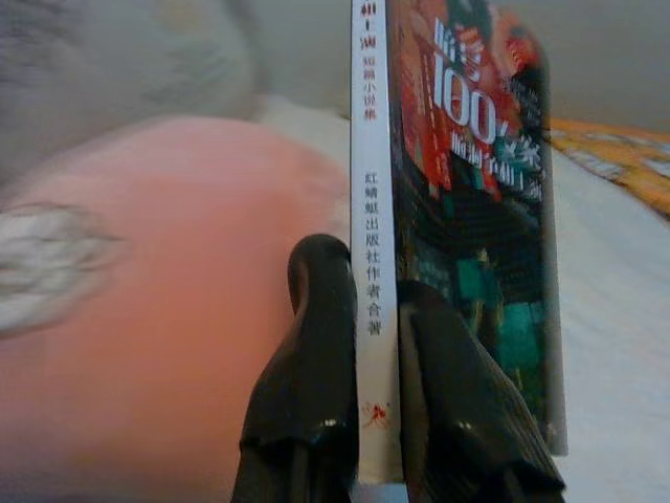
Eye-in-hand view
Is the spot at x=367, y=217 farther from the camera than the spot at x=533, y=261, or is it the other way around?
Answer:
spot at x=533, y=261
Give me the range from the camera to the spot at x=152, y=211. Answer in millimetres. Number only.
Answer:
264
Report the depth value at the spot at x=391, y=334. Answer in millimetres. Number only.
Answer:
84
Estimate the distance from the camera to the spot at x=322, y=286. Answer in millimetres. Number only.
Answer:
81
